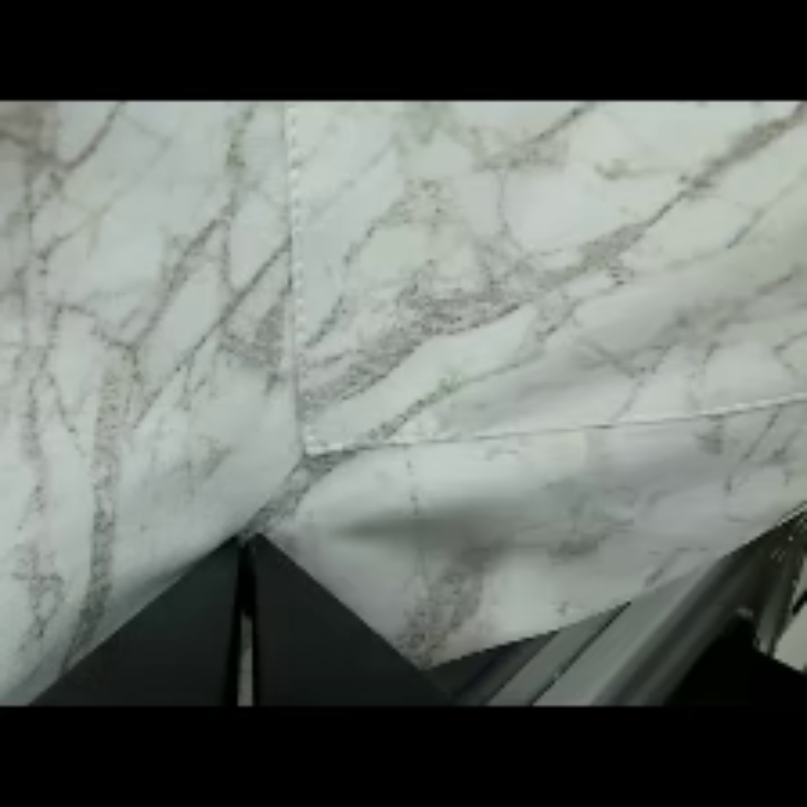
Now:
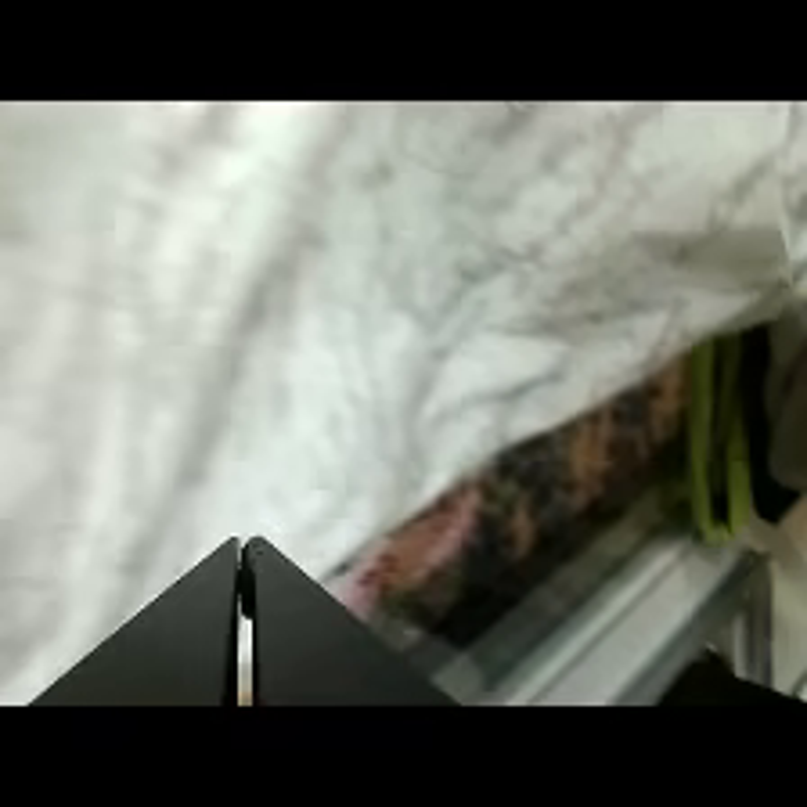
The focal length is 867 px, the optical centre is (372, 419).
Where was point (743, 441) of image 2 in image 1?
out of view
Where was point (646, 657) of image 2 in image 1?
[655, 633]
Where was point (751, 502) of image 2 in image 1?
out of view
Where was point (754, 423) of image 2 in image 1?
out of view
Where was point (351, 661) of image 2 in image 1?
on the gripper
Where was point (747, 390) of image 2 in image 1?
out of view
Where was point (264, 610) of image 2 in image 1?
on the gripper
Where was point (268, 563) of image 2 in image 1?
on the gripper
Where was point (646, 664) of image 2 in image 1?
[654, 643]
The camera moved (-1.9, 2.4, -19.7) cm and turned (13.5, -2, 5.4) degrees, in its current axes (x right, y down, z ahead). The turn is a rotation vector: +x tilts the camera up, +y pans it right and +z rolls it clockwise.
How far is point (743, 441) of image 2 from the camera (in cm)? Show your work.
Match in image 1: out of view, so can't triangulate
Estimated depth ≈ 57.6 cm
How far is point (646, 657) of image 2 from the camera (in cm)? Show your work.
Match in image 1: (655, 633)
Lens distortion: small
Without the rotation = (655, 633) rotated by (-13.5, 2, -5.4) degrees = (747, 839)
Parallax in y = 839 - 657 = 182 px
Pixels from centre = 839 - 419 = 420 px
Depth = (focal length * move down - pixels from centre * move ahead) / parallax = (867 * 2.4 - 420 * (-19.7)) / 182 = (2080.8 - (-8274)) / 182 = 10354.8 / 182 = 56.9 cm
